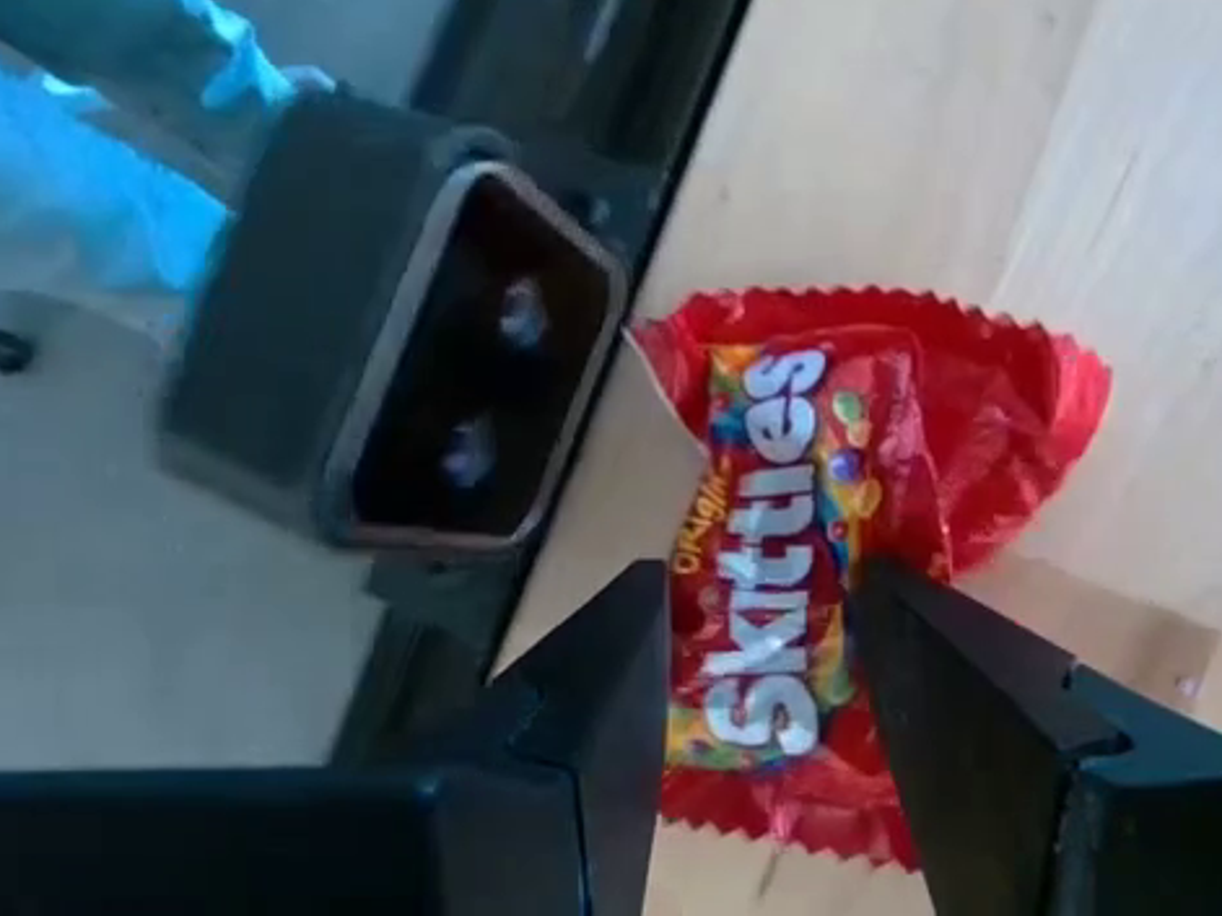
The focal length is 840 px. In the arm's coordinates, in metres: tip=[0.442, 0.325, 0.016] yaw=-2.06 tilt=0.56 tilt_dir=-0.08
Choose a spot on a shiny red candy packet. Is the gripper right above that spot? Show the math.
Shiny red candy packet: pixel (893, 413)
Where the gripper would land: (781, 590)
Gap right in the image ≈ 0.015 m
Gap up in the image ≈ 0.023 m
Image right, in the arm's axes = (cos(yaw), sin(yaw)) = (cos(-2.06), sin(-2.06)) = (-0.470, -0.883)
Image up, in the arm's axes = (-sin(yaw), cos(yaw)) = (0.883, -0.470)
Move = gap right · image right + gap up · image up = 0.015 · (-0.470, -0.883) + 0.023 · (0.883, -0.470) = (0.013, -0.024) m
Target = tip + move = (0.442, 0.325) + (0.013, -0.024) = (0.455, 0.301) m
Distance to move = √(0.013² + (-0.024)²) = 0.027 m
Lined up (within 0.02 m)? 0.027 ≥ 0.02, so no
